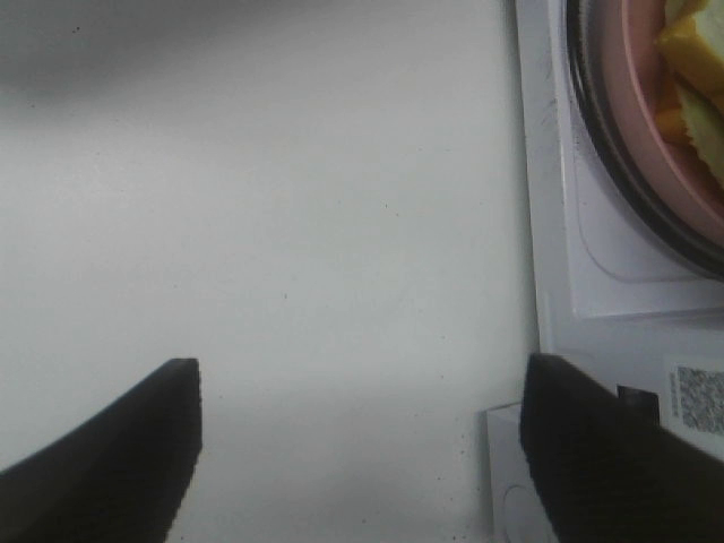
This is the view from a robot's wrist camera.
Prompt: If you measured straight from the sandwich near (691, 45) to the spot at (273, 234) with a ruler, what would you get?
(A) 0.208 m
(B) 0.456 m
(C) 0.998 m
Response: A

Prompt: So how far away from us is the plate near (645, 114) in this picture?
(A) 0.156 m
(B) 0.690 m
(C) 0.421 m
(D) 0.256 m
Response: D

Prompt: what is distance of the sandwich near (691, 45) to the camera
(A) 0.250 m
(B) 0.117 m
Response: A

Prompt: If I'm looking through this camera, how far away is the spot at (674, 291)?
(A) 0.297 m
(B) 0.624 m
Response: A

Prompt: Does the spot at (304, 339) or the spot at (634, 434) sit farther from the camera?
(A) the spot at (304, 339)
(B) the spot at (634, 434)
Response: A

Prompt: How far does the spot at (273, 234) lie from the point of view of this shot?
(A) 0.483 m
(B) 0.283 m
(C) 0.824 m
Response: B

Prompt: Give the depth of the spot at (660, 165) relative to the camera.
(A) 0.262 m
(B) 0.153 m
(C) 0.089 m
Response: A

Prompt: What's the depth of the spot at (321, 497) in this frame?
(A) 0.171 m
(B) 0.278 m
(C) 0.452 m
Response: B

